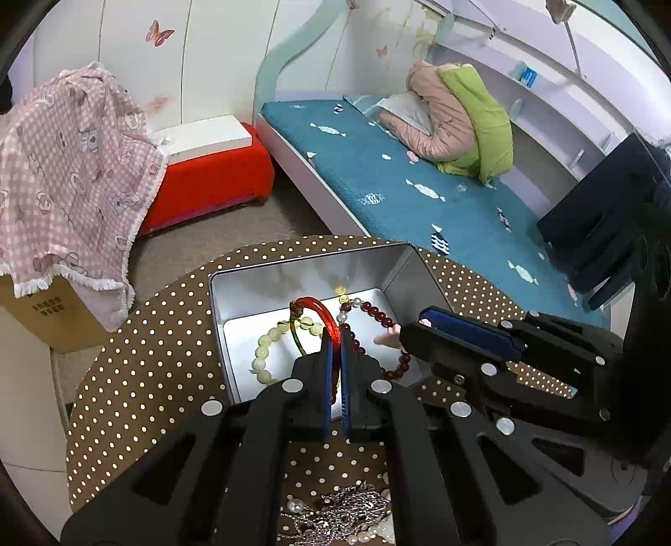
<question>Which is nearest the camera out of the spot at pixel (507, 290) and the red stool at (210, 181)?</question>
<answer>the spot at pixel (507, 290)</answer>
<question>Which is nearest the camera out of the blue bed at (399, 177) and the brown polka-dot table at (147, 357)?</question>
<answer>the brown polka-dot table</answer>
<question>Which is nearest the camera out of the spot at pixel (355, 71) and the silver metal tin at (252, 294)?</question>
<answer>the silver metal tin at (252, 294)</answer>
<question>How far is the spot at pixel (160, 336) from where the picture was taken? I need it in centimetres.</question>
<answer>Maybe 16.2 centimetres.</answer>
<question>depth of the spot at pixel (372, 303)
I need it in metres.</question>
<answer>0.225 metres, roughly.</answer>
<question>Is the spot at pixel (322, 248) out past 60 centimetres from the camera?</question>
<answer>No</answer>
